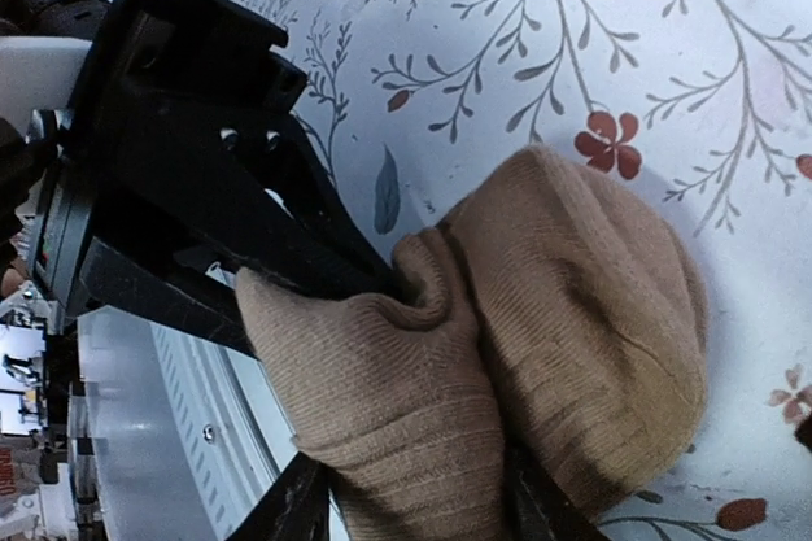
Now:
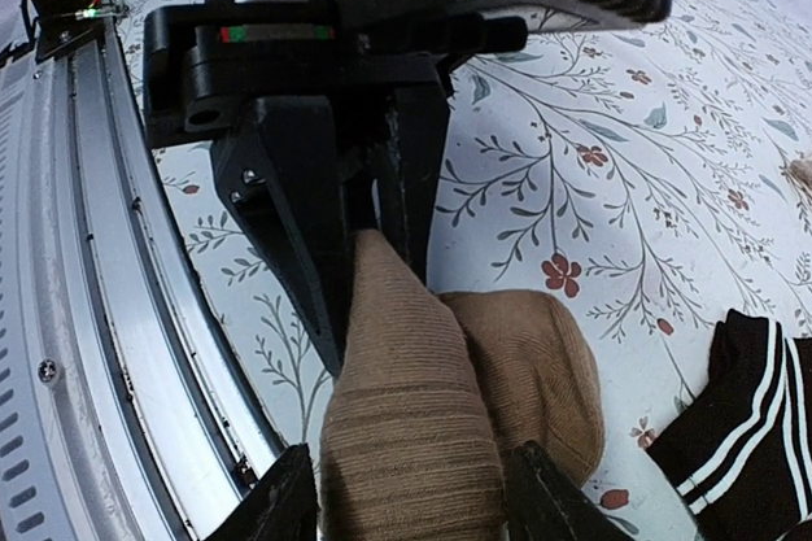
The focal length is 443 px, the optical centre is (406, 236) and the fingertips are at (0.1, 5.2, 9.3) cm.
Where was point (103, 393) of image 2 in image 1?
[245, 434]
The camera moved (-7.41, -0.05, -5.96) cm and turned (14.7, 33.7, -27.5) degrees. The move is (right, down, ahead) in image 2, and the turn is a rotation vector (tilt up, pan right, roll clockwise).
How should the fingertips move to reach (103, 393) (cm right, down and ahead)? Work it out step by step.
Match in image 1: (245, 434)
Lens distortion: large, but it has little effect on this depth
Corrected for the turn = (245, 434) rotated by (-14.7, -33.7, 27.5) degrees = (-542, 516)
Disparity in x = -542 - 103 = -645 px
Pixels from centre = -542 - 406 = -948 px
Depth = (focal length * move right - pixels from centre * move ahead) / disparity = (443 * (-7.41) - (-948) * (-5.96)) / (-645) = (-3282.63 - 5650.08) / (-645) = -8932.71 / (-645) = 13.8 cm
Right of the camera ≈ -11.9 cm
Down from the camera ≈ 6.1 cm
From the fingertips = (right, down, depth) - fingertips = (-11.9, 6.1, 13.8) - (0.1, 5.2, 9.3) = (-12.0, 0.9, 4.5) cm
Between the fingers? no
